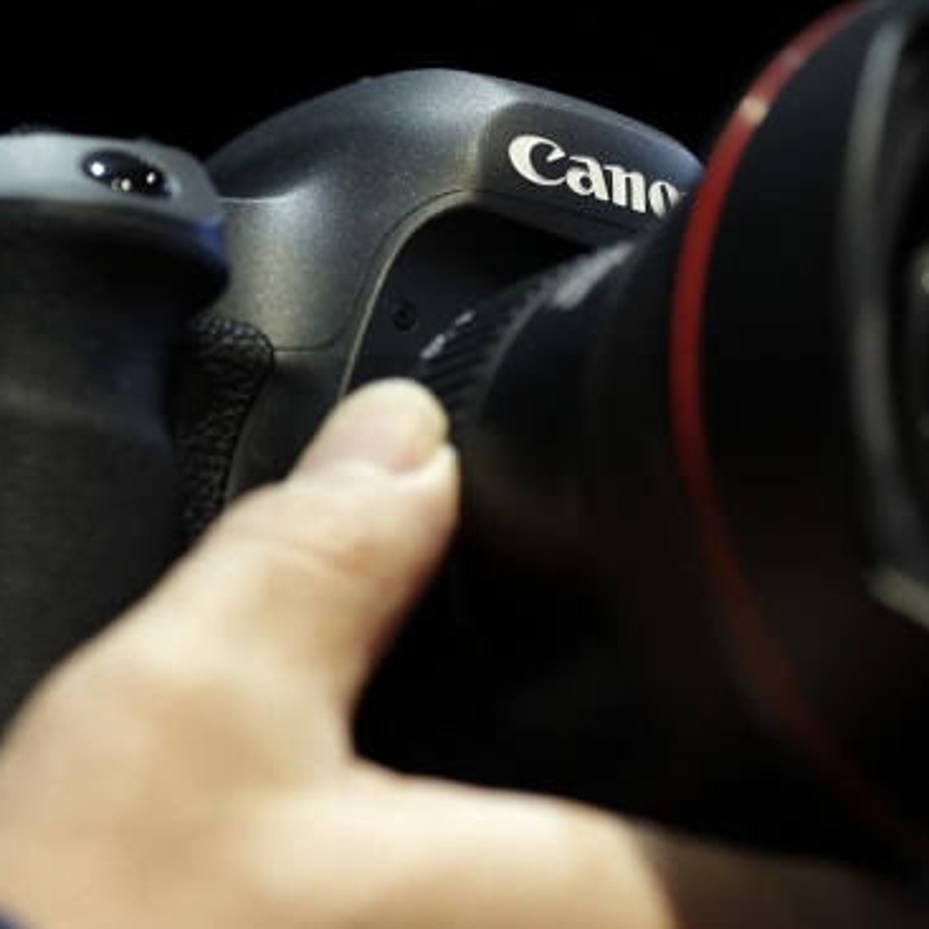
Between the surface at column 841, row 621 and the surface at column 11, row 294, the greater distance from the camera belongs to the surface at column 11, row 294.
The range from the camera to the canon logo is 17.0 inches.
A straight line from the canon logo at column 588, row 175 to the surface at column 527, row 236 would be 0.6 inches long.
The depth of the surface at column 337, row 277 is 16.0 inches.
